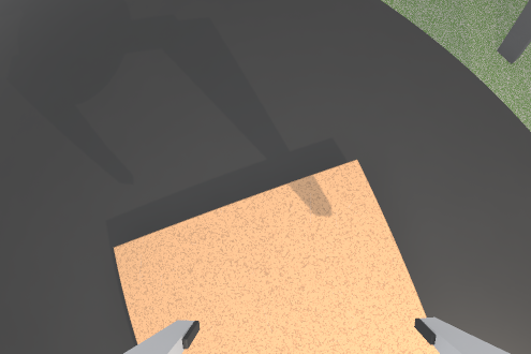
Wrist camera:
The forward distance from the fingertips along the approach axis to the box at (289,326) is 0.053 m.
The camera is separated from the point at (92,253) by 0.229 m.
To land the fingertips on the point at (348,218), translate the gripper 0.031 m to the right, 0.044 m up and 0.078 m forward.
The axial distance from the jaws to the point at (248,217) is 0.080 m.
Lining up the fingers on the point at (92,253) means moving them 0.175 m to the left and 0.011 m up.
